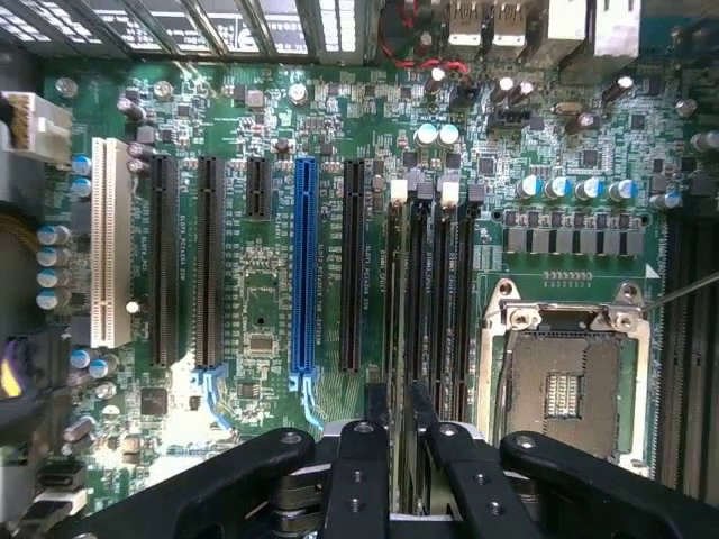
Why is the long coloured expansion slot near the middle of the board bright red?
It isn't red; that long slot is blue.
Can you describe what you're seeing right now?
I'm looking down at a green computer motherboard with expansion slots, memory slots and an empty CPU socket, with my black gripper reaching in from the bottom.
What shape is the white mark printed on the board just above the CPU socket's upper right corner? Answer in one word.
Triangle
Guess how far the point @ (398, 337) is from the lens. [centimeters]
19.2
